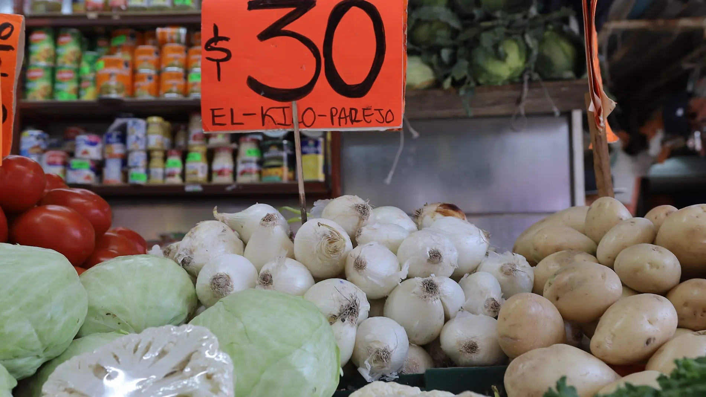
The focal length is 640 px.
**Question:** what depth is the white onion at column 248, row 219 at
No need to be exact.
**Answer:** It's about 33 inches away.

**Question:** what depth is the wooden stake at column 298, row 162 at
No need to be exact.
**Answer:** It's about 35 inches away.

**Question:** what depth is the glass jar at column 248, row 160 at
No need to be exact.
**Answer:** It's about 70 inches away.

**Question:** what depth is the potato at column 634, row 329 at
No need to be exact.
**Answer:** It's about 25 inches away.

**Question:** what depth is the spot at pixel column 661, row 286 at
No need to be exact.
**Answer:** It's about 27 inches away.

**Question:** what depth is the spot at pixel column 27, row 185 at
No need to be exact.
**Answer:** It's about 34 inches away.

